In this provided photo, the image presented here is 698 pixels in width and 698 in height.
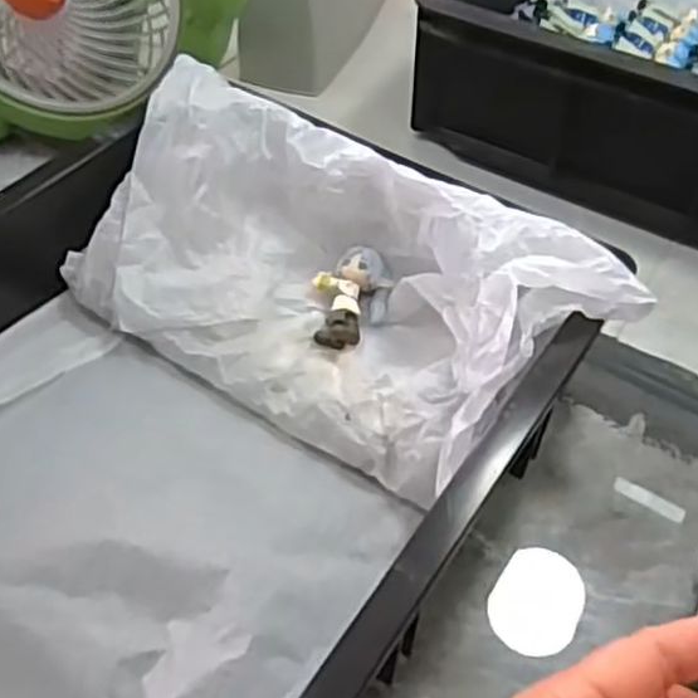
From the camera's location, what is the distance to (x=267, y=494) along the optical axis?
1.402ft

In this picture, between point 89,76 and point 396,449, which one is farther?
point 89,76

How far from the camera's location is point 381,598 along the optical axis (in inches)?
12.89

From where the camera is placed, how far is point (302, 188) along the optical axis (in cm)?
48.6

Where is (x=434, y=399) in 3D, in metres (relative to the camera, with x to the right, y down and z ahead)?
(0.043, 0.025, 0.440)

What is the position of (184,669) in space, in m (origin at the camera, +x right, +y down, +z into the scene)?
(-0.065, 0.127, 0.361)

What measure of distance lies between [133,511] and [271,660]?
9.5 cm

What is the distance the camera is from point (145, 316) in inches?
19.30

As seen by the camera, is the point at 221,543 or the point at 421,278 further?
the point at 421,278

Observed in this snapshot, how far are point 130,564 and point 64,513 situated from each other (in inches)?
1.61

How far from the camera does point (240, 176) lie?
0.490m

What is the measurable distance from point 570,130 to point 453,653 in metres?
0.353

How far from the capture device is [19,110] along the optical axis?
596 millimetres

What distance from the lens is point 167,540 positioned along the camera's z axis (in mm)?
397

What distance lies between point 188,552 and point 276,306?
158 mm

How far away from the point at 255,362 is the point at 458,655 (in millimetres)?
178

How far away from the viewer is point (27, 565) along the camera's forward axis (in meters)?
0.393

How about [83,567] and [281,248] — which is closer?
[83,567]

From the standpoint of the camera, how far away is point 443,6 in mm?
570

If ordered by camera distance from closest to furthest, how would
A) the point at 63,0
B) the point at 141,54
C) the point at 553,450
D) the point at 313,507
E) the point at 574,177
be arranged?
the point at 313,507
the point at 553,450
the point at 63,0
the point at 574,177
the point at 141,54

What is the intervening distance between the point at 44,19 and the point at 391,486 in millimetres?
364

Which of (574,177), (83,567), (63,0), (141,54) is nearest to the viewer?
(83,567)

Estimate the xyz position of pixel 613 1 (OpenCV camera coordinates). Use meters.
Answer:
(0.228, -0.300, 0.719)
